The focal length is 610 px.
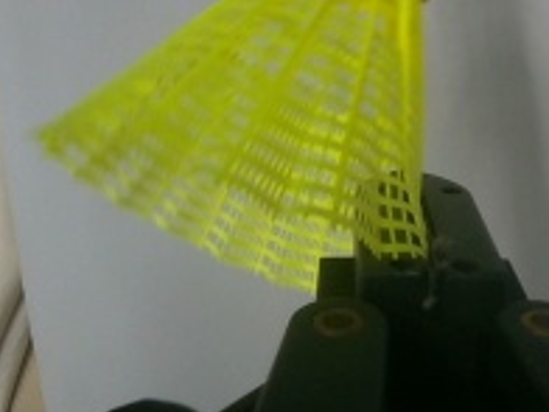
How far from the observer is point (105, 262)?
21.1 centimetres

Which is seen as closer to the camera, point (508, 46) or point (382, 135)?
point (382, 135)

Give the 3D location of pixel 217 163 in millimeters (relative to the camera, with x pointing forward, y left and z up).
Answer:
(88, 8, 6)

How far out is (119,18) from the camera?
206 mm

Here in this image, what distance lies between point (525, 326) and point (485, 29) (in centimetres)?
12.5

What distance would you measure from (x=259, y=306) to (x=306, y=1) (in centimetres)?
12.9

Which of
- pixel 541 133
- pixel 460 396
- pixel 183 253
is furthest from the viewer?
pixel 183 253

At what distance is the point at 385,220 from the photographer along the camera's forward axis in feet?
0.29

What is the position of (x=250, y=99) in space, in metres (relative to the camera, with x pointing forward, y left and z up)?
(0.086, 0.003, 0.015)

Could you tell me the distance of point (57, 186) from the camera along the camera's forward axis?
0.21 metres

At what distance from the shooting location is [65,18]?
211 mm

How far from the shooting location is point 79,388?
0.708 feet

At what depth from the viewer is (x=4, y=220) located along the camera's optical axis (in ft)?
0.85

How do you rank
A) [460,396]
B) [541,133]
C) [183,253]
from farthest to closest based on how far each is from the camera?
1. [183,253]
2. [541,133]
3. [460,396]

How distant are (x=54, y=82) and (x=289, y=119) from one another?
150mm

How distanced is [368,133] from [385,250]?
0.02 meters

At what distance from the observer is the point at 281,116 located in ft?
0.28

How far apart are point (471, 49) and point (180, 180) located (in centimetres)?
12.0

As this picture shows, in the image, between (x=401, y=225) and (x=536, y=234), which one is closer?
(x=401, y=225)

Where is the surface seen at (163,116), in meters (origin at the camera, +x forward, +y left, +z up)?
(0.084, 0.014, 0.012)

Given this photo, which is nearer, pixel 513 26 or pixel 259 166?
pixel 259 166

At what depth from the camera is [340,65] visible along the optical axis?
0.273 feet
